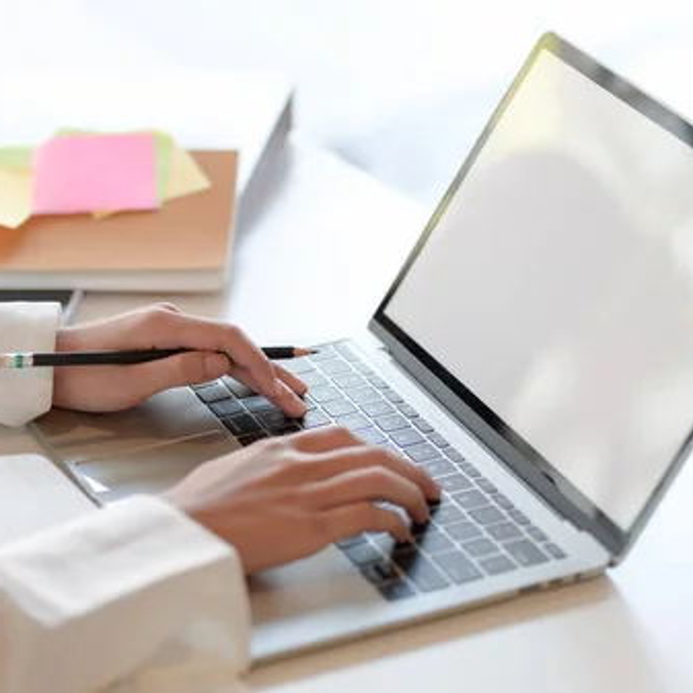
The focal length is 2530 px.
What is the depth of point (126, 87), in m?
1.82
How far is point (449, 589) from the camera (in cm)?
126.2
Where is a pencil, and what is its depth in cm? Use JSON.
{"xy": [118, 356], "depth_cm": 141.3}
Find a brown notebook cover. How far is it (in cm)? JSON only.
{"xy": [87, 245], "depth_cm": 157.4}
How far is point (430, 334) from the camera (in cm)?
145.3
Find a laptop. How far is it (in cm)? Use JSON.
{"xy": [513, 360], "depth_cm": 138.9}
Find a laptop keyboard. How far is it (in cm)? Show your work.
Pixel: (399, 428)
Edge pixels: (223, 379), (519, 568)
Size in pixels = √((519 − 223)² + (568 − 379)²) = 351 px
Real size ≈ 18.5 cm
Depth = focal length × real size / size in pixels = 2530 × 18.5 / 351 = 133.3 cm
